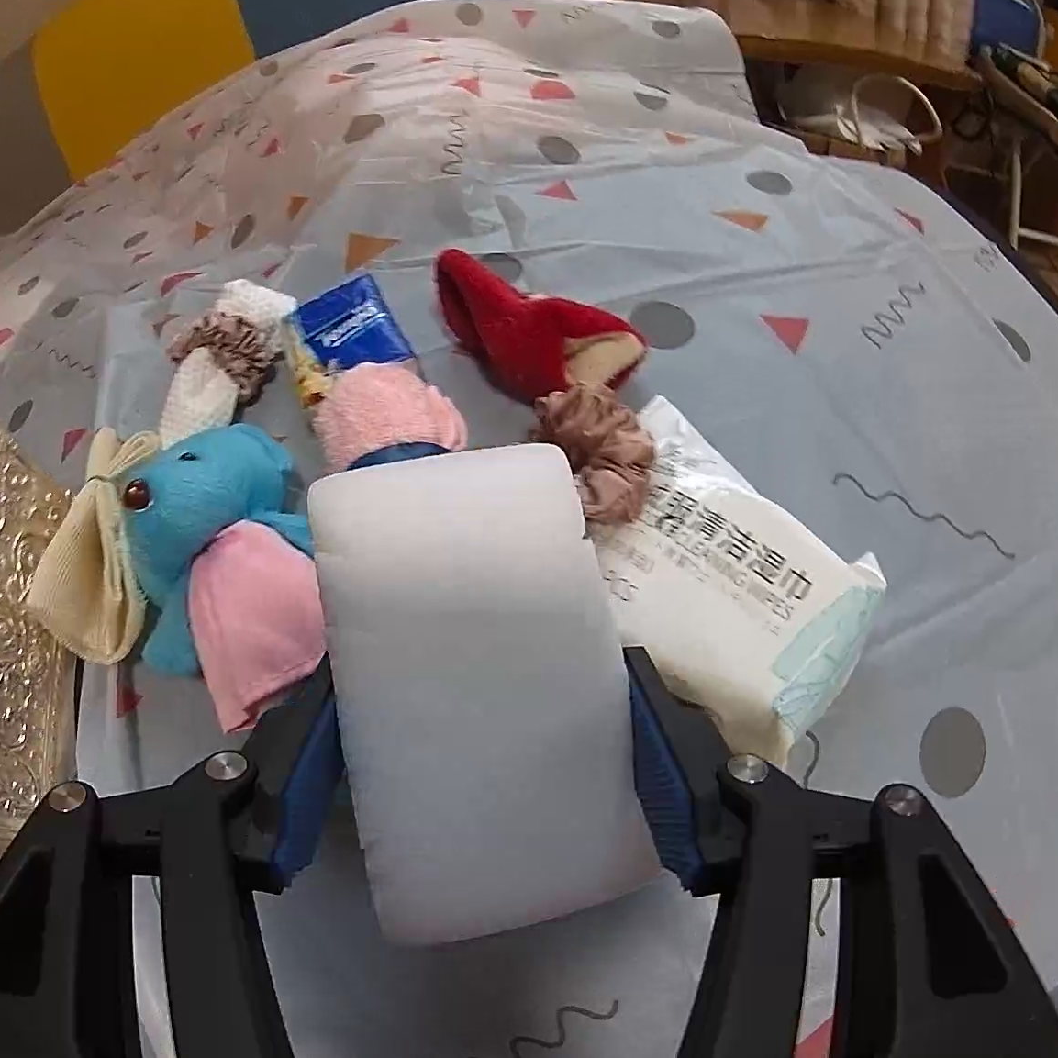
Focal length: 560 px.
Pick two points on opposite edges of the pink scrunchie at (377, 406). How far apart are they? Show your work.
Real span ~ 5.4 cm
Opposite edges: (314, 423), (448, 399)
Apparent span = sqrt((448 - 314)**2 + (423 - 399)**2) = 136 px
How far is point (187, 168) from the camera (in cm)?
53.3
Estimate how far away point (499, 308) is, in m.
0.21
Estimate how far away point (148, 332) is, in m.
0.32
